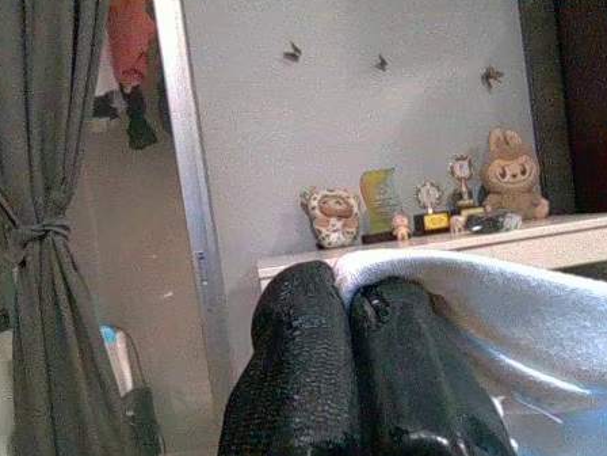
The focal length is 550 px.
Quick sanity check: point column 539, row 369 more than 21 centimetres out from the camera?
No.
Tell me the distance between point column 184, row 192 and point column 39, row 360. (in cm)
51.4 centimetres.
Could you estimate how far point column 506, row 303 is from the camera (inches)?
3.4 inches.
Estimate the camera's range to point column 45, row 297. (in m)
1.166 metres.
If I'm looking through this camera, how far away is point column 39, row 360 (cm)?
114.8 centimetres.
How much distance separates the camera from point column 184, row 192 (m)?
1.384 metres.
